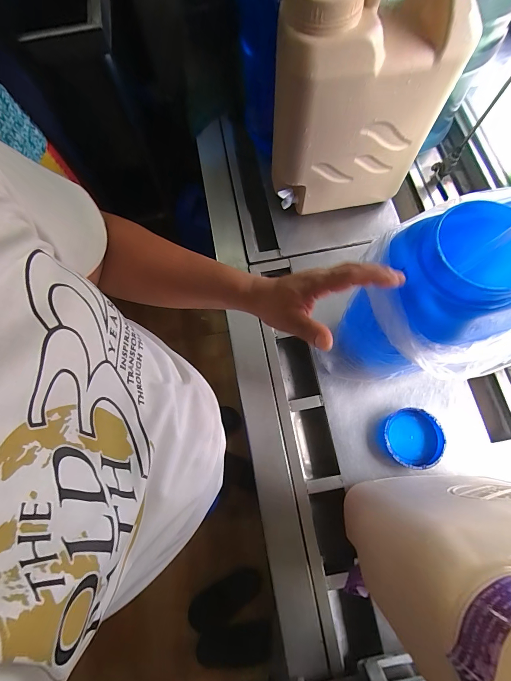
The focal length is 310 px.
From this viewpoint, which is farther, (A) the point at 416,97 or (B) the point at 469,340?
(A) the point at 416,97

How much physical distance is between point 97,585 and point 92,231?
12.37 inches

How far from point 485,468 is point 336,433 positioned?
31.4cm

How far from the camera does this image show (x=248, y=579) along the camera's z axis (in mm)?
1187

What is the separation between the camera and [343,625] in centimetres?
62.1

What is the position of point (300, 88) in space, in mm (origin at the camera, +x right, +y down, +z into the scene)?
(84, -475, 586)

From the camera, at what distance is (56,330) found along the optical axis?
210 mm

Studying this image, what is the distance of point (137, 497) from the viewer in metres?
0.25

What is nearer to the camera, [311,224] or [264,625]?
[311,224]

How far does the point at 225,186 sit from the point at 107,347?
0.81 m

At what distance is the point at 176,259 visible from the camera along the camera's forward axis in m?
0.38

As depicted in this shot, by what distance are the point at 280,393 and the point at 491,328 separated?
17.89 inches

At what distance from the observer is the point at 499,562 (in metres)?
0.28

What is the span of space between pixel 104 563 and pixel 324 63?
68.6 cm

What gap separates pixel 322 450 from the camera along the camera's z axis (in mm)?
735

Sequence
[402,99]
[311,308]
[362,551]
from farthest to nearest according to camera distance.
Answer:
[402,99]
[362,551]
[311,308]

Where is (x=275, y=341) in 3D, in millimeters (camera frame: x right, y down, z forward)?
(49, 3, 765)

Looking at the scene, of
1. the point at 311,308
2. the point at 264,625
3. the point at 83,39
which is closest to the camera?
the point at 311,308

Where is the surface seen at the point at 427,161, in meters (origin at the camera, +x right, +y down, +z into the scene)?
(0.534, -0.557, 0.963)

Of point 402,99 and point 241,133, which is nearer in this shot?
point 402,99

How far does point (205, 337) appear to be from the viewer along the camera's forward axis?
1.52 metres

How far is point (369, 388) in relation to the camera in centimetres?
73.8

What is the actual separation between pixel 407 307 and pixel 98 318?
1.185 ft
